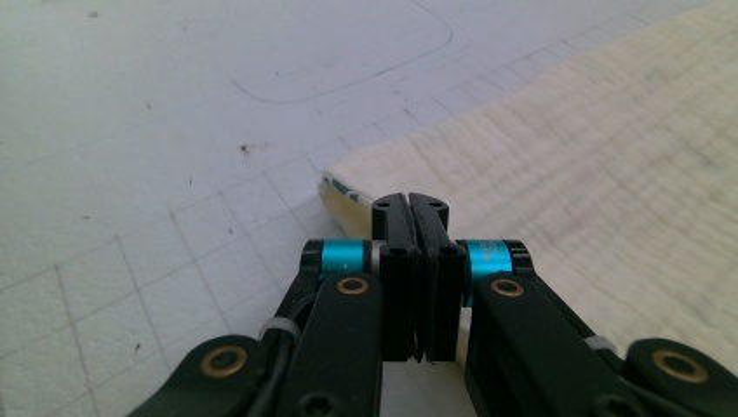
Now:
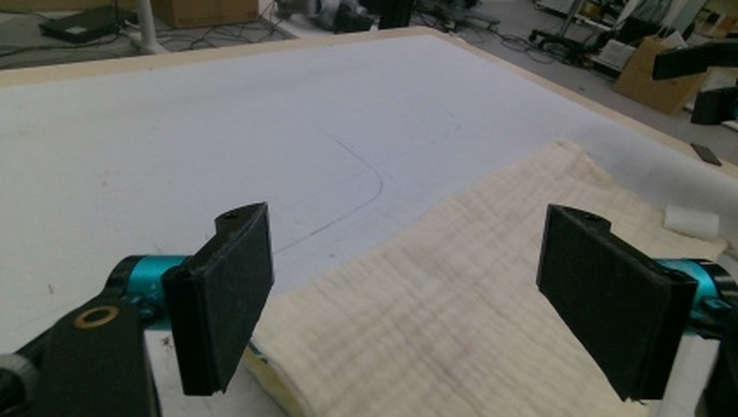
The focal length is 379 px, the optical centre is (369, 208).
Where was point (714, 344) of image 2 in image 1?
out of view
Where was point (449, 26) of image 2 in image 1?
out of view
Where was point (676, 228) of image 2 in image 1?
out of view
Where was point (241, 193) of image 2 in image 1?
[308, 39]
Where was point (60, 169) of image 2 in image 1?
[147, 17]
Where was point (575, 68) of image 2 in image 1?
out of view
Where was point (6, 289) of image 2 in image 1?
[115, 104]
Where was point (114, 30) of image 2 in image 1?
out of view
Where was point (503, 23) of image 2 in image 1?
out of view
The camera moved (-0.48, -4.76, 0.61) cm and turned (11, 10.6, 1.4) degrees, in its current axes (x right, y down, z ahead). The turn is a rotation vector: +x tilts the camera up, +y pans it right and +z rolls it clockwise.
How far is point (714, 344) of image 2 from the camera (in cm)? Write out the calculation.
In image 1: out of view, so can't triangulate
Depth ~ 20.7 cm
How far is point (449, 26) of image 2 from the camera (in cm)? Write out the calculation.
In image 1: out of view, so can't triangulate
Depth ~ 308.4 cm
